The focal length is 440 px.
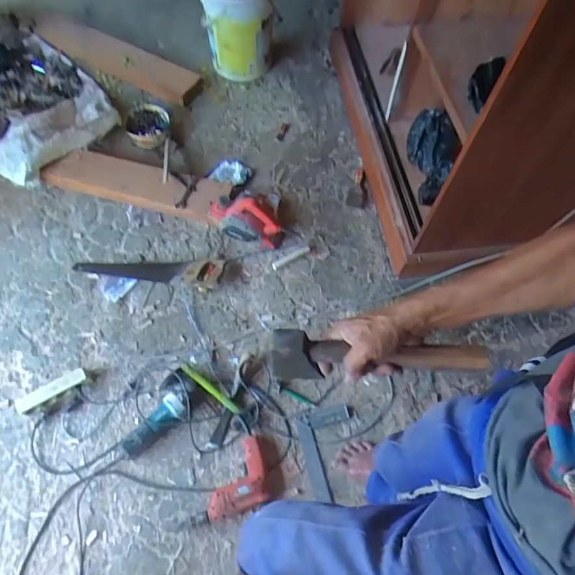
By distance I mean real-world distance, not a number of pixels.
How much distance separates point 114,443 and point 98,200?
83.2cm

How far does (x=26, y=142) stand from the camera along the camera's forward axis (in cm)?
151.6

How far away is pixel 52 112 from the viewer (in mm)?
1559

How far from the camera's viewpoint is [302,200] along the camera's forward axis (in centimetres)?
164.9

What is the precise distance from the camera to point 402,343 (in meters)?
0.544

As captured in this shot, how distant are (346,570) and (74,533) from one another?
0.971m

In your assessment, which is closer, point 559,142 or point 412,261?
point 559,142

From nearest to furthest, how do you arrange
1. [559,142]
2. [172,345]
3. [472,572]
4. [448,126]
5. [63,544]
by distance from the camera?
[472,572]
[559,142]
[63,544]
[172,345]
[448,126]

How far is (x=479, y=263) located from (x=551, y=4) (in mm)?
788

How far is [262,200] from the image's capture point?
1.565 m

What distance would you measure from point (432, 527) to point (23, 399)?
119.4 cm

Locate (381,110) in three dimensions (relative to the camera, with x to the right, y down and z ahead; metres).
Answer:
(0.367, -0.692, 1.714)

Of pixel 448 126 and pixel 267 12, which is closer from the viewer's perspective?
pixel 448 126

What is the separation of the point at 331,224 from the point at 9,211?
1.111 metres

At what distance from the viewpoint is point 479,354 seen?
529mm

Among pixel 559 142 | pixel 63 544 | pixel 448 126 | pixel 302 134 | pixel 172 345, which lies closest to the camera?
pixel 559 142

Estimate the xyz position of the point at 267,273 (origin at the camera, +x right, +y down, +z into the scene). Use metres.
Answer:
(-0.067, -0.047, 1.477)

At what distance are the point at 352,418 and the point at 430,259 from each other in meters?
0.554

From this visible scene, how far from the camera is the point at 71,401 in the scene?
4.152ft

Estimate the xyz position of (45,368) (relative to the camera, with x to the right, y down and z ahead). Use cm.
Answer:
(-72.2, 24.2, 131.2)

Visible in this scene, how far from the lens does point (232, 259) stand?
4.942 feet

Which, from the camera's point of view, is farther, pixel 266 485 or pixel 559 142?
pixel 266 485

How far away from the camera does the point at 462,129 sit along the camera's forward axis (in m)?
1.268
